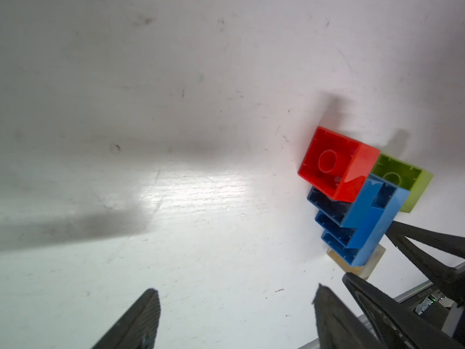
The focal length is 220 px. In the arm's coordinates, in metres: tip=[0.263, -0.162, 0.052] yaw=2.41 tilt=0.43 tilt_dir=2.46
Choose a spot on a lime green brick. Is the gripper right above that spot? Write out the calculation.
Lime green brick: pixel (413, 179)
Going straight down, the gripper lands at: (209, 236)
Error right in the picture ≈ 0.141 m
Error up in the picture ≈ 0.019 m
Picture right, in the arm's axes = (cos(yaw), sin(yaw)) = (cos(2.41), sin(2.41)) = (-0.744, 0.668)
Picture up, in the arm's axes = (-sin(yaw), cos(yaw)) = (-0.668, -0.744)
Move = error right * picture right + error up * picture up = 0.141 * (-0.744, 0.668) + 0.019 * (-0.668, -0.744) = (-0.118, 0.080) m
Target = tip + move = (0.263, -0.162) + (-0.118, 0.080) = (0.145, -0.082) m
Distance to move = sqrt((-0.118)^2 + 0.080^2) = 0.143 m
Lined up (within 0.02 m)? 0.143 >= 0.02, so no
